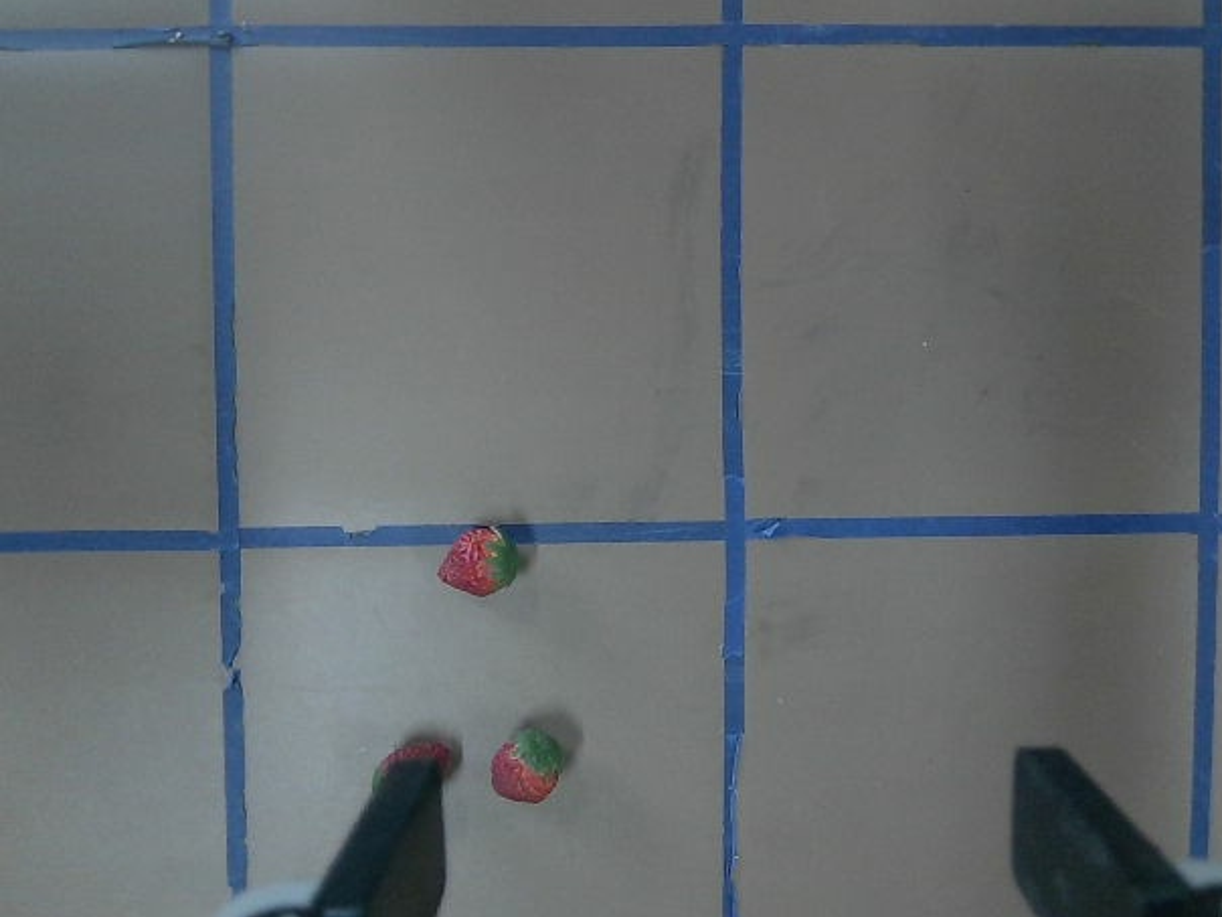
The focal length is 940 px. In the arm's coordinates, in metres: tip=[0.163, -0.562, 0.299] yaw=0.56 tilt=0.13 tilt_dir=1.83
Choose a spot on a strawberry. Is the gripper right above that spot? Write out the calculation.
Strawberry: pixel (482, 563)
Where the gripper would land: (659, 567)
Offset right in the picture ≈ -0.082 m
Offset up in the picture ≈ 0.007 m
Picture right, in the arm's axes = (cos(yaw), sin(yaw)) = (cos(0.56), sin(0.56)) = (0.847, 0.531)
Picture up, in the arm's axes = (-sin(yaw), cos(yaw)) = (-0.531, 0.847)
Move = offset right * picture right + offset up * picture up = -0.082 * (0.847, 0.531) + 0.007 * (-0.531, 0.847) = (-0.073, -0.038) m
Target = tip + move = (0.163, -0.562) + (-0.073, -0.038) = (0.090, -0.600) m
Length of the move = sqrt((-0.073)^2 + (-0.038)^2) = 0.082 m
Lined up (within 0.02 m)? 0.082 >= 0.02, so no
